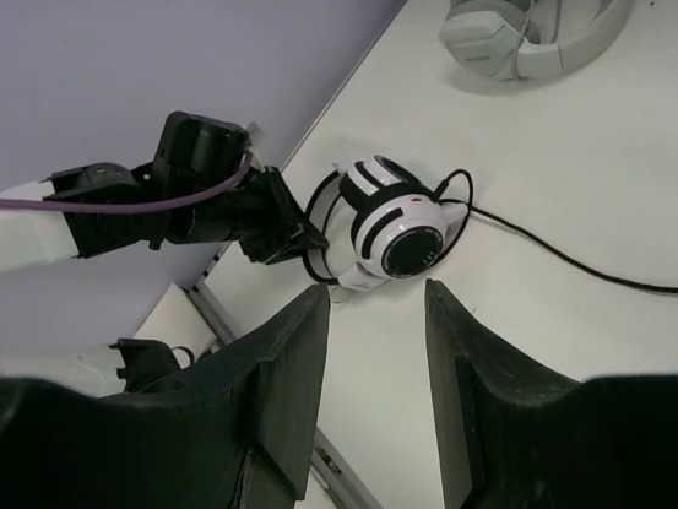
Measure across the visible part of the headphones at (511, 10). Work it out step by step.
Physical size: about 19.3 cm
Opposite edges: (447, 15), (630, 2)
Size in pixels = sqrt((630 - 447)^2 + (15 - 2)^2) = 183 px
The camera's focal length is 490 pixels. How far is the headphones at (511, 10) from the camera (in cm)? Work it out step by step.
Distance from the camera = focal length * physical size / size in pixels = 490 * 19.3 / 183 = 51.7 cm
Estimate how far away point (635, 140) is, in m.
0.447
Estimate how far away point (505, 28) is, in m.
0.504
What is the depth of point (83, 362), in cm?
44.9
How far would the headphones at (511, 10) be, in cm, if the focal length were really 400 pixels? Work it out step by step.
Distance from the camera = focal length * physical size / size in pixels = 400 * 19.3 / 183 = 42.2 cm
